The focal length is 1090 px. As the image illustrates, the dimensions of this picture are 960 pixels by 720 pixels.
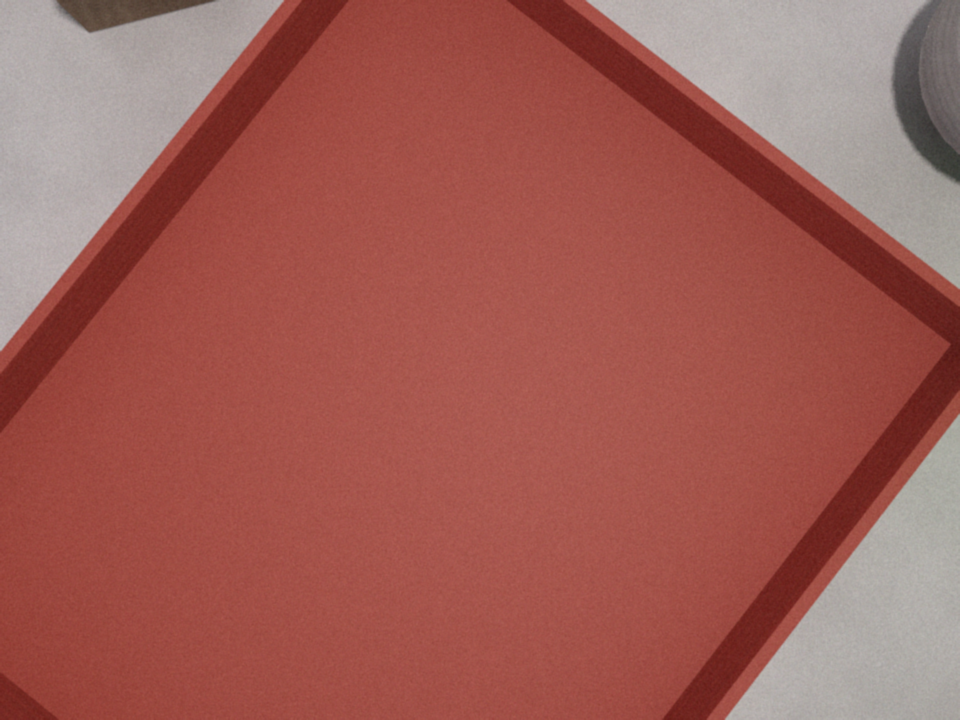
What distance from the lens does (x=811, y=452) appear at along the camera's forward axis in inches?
11.03

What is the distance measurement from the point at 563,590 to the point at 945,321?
0.12 meters

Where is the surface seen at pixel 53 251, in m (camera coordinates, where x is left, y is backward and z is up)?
(0.112, -0.286, 0.028)

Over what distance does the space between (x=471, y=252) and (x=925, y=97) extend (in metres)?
0.12

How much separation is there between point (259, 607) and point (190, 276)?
87 millimetres

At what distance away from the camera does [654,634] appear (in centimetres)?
27.8

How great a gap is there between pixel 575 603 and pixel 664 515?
3.2 centimetres

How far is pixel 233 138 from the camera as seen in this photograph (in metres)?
0.28

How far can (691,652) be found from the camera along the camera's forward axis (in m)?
0.28

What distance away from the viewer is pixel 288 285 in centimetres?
28.2

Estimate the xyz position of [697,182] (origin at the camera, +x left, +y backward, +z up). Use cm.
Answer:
(-5.7, -28.3, 4.6)

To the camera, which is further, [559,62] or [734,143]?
[559,62]

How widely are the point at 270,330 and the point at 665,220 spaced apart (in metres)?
0.11

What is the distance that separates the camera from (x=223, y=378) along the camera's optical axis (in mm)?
281

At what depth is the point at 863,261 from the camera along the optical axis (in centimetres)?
27.3

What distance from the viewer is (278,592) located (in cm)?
27.9

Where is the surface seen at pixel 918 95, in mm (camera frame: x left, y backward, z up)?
(-116, -287, 70)

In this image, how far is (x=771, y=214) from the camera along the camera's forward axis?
0.929ft

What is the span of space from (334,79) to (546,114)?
2.21 inches
